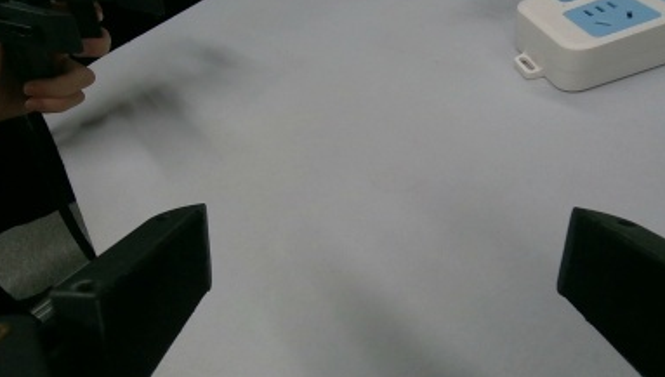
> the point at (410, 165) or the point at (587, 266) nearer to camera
The point at (587, 266)
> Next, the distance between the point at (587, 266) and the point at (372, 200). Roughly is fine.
13cm
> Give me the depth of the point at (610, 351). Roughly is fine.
13cm
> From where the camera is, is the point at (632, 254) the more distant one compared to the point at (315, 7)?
No
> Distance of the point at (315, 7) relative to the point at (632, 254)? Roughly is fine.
39cm
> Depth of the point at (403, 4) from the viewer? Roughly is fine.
34cm
